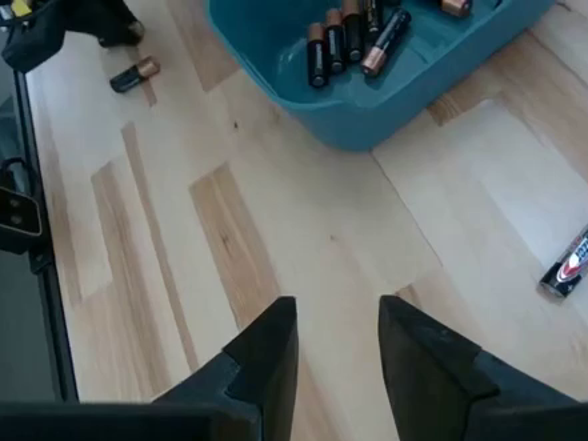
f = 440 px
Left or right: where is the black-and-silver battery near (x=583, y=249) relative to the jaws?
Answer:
Right
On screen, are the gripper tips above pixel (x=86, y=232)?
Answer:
No
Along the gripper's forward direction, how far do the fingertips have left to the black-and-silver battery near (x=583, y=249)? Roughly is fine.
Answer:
10 centimeters
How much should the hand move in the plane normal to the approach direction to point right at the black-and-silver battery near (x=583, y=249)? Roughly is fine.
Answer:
Right: 13 centimeters / down: 2 centimeters
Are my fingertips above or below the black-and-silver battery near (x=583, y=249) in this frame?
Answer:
Below
